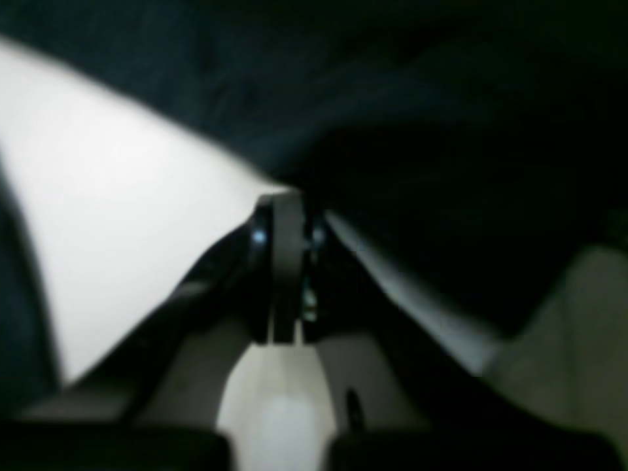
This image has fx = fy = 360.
> How far from the camera would you say the t-shirt at column 377, row 92 is? [centimetres]
11.9
> From where this photo was taken, how far away is the spot at pixel column 570, row 331? [centimetres]
12.2
> whats closer to the camera the spot at pixel column 377, row 181 or the spot at pixel column 342, row 359
spot at pixel column 342, row 359
> Between the spot at pixel column 468, row 29 and the spot at pixel column 570, row 331, how far is it? [centimetres]
10.1
> I'd like to know which is nearer the camera: the spot at pixel column 53, row 282 or the spot at pixel column 468, row 29.
spot at pixel column 468, row 29
> Roughly how far is the spot at pixel column 53, row 282 from the t-shirt at column 377, row 92 in the actual scene? [centimetres]
15.9
> Is the spot at pixel column 187, row 57 more than 30 centimeters from where the picture was taken? Answer yes or no.
no
